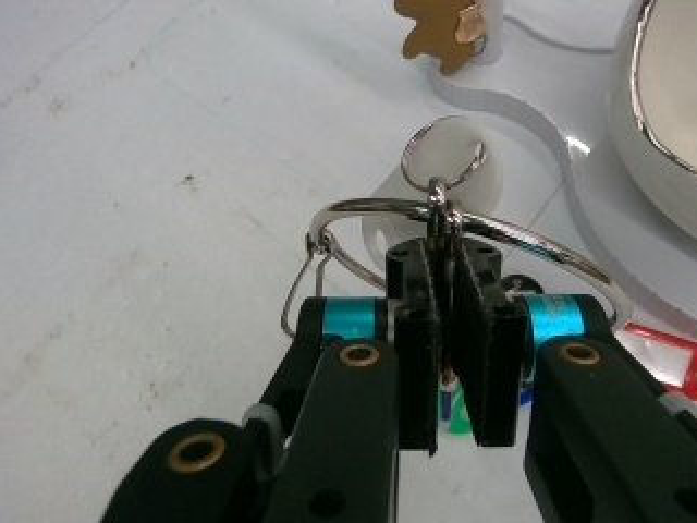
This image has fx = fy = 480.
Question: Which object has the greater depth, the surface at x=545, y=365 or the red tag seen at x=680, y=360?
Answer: red tag seen at x=680, y=360

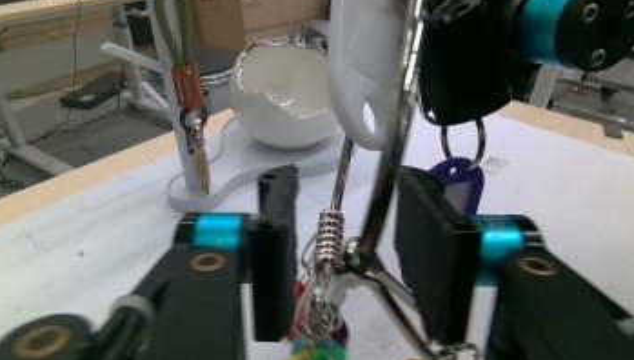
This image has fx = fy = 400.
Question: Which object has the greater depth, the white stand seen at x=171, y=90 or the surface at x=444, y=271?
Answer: white stand seen at x=171, y=90

